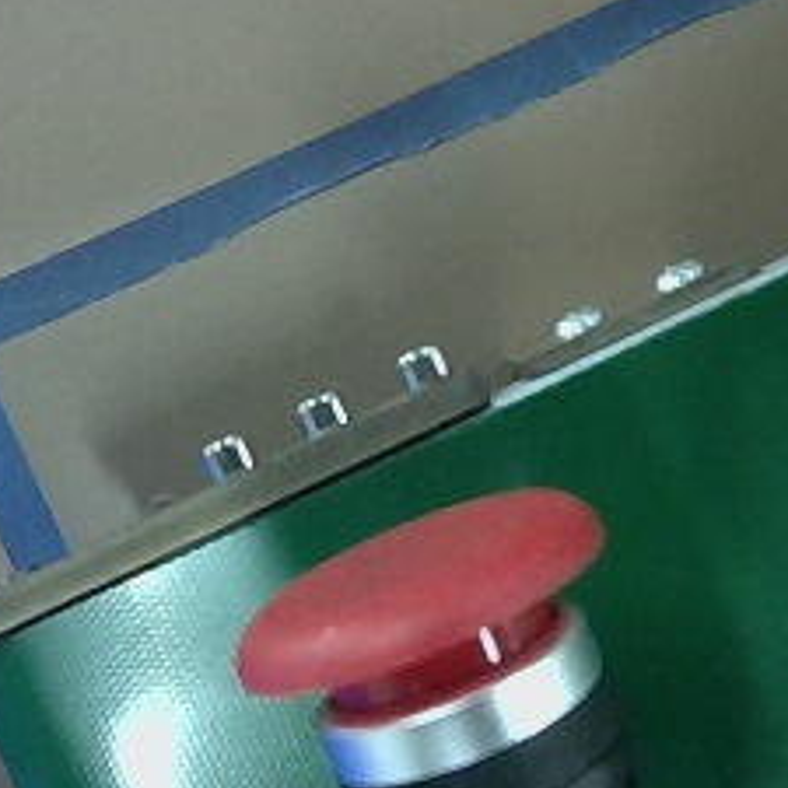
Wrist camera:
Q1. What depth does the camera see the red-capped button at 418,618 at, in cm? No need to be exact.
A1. 15 cm

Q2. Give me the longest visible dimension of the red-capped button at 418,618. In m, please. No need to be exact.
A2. 0.04 m

